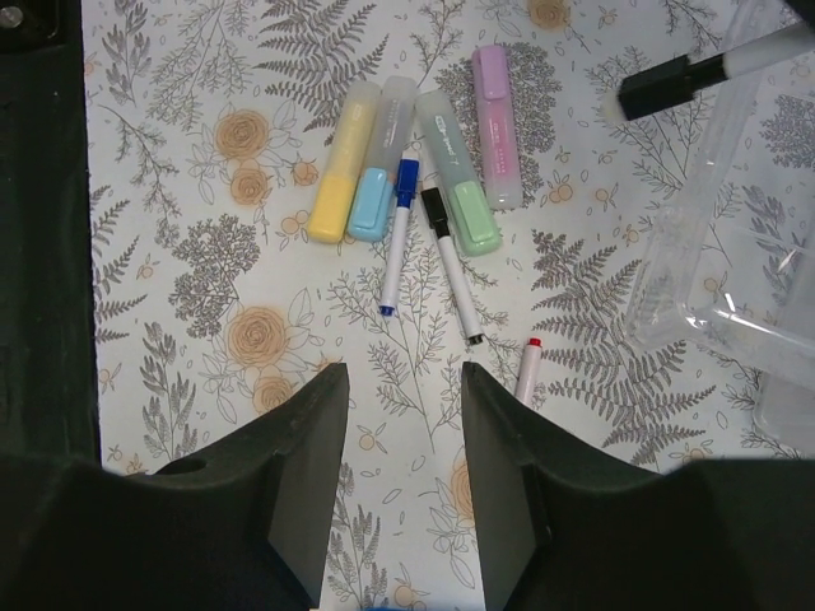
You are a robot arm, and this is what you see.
If I poke the right side of the pink highlighter at 493,94, as seen in the image, does it move closer to the orange-capped highlighter at 338,183? yes
From the camera's viewpoint, would 'go left of the orange-capped highlighter at 338,183' be a good hint for finding the green highlighter at 479,236? no
